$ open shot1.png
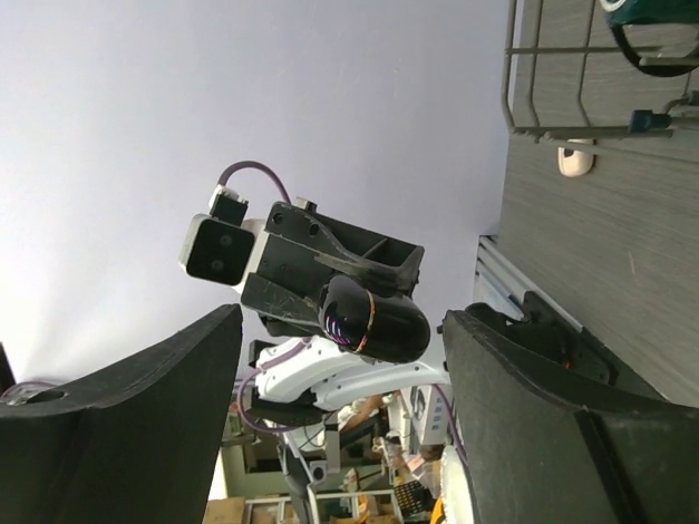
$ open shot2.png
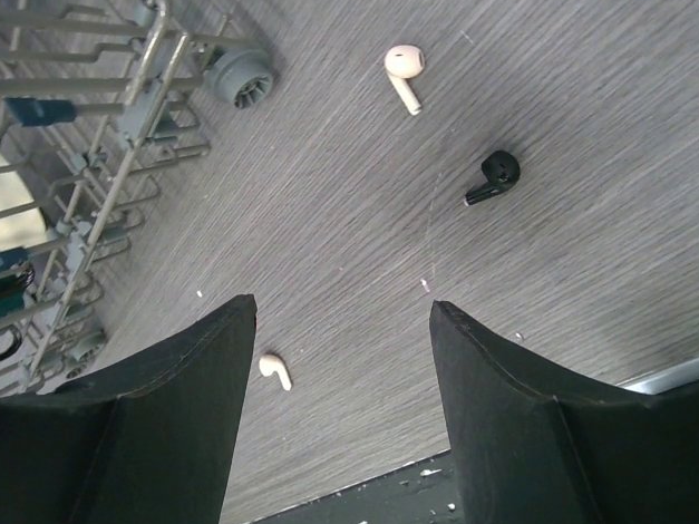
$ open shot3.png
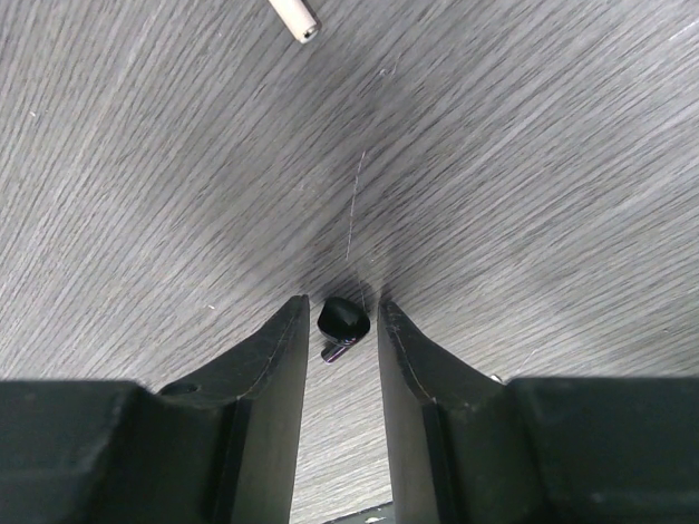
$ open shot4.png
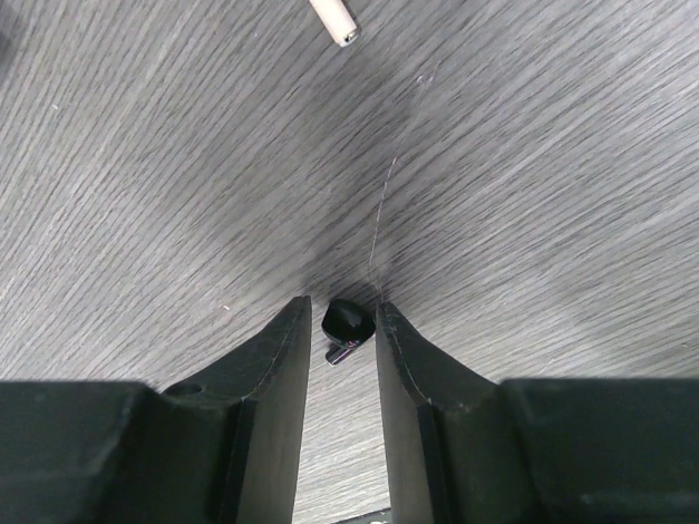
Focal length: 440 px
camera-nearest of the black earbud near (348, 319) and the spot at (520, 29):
the spot at (520, 29)
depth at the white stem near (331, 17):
9.9cm
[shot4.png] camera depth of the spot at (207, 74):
11.7cm
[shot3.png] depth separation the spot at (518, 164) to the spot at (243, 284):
4.1cm
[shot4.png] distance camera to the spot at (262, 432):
7.1cm
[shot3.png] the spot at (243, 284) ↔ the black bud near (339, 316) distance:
3.7cm
